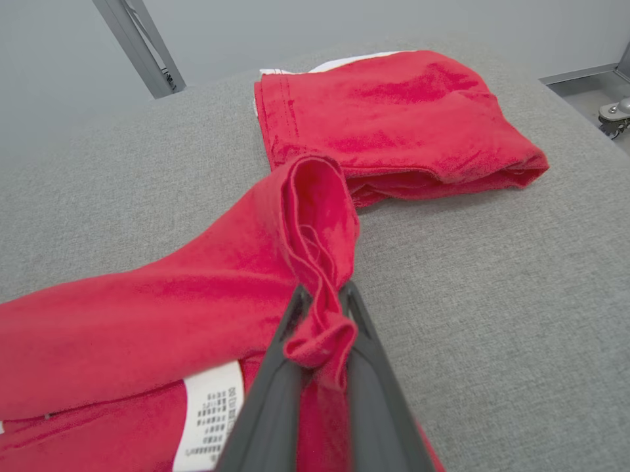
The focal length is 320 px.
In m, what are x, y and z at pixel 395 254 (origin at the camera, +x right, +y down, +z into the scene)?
(0.046, 0.011, 0.185)

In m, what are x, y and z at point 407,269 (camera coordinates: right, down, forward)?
(0.052, 0.019, 0.179)

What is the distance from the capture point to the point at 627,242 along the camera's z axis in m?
0.174

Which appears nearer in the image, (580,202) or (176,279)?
(176,279)

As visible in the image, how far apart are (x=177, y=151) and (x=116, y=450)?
22.3 centimetres

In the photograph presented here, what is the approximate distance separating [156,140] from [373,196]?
0.214 meters

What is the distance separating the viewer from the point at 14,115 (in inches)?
24.03

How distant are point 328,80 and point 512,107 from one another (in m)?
0.145

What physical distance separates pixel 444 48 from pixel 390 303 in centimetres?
27.6

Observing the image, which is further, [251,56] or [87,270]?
[251,56]

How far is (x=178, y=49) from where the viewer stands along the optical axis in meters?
0.601

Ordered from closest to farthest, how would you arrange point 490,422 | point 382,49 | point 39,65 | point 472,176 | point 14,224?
1. point 490,422
2. point 472,176
3. point 14,224
4. point 382,49
5. point 39,65

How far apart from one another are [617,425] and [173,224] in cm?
26.4

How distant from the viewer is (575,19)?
0.661 meters

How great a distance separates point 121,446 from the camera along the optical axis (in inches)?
5.06

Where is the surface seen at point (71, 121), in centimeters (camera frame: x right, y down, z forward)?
(-47.3, -22.1, 64.1)

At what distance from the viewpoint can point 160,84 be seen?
24.95 inches

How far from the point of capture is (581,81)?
2.699 feet

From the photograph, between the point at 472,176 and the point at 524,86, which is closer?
the point at 472,176

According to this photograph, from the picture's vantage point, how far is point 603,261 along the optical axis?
0.170 m

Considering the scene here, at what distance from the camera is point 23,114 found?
2.013 feet

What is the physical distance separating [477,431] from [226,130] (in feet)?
0.905

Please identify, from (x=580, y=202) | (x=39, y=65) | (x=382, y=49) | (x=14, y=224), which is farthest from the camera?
(x=39, y=65)
